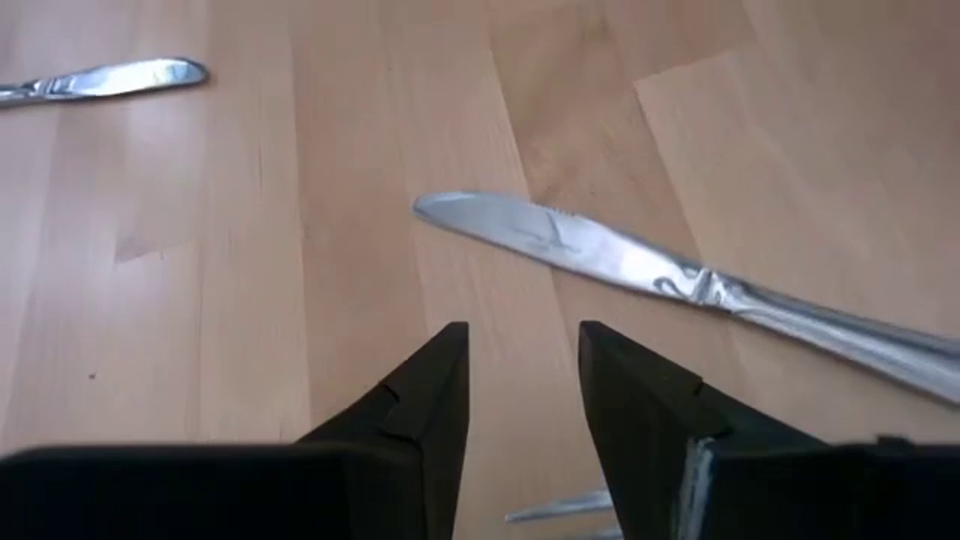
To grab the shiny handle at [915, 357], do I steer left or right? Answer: right
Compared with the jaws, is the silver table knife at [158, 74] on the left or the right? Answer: left
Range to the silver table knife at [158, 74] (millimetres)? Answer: approx. 248 millimetres
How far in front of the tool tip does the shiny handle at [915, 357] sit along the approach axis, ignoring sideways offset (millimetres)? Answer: approx. 16 millimetres
